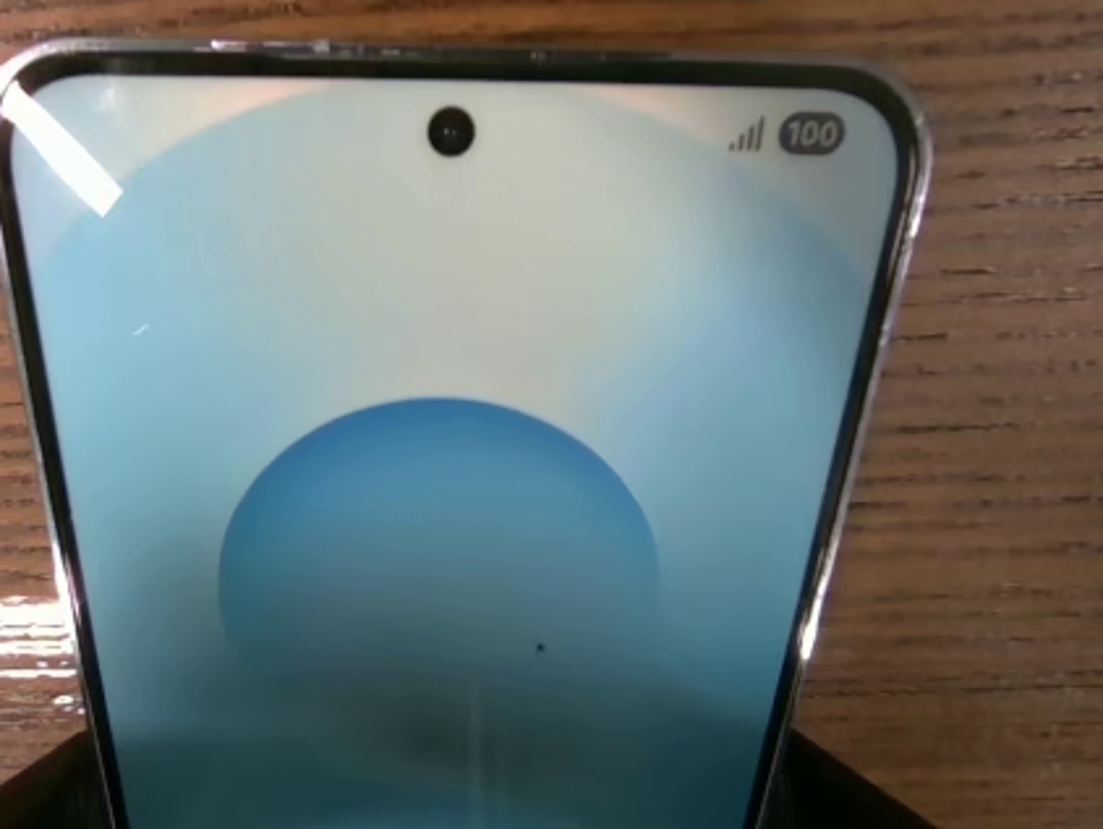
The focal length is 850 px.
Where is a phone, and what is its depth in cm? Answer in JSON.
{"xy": [453, 296], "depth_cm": 6.8}
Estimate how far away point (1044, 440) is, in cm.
8.3
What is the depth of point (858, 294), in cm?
6.9
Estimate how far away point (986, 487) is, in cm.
8.5
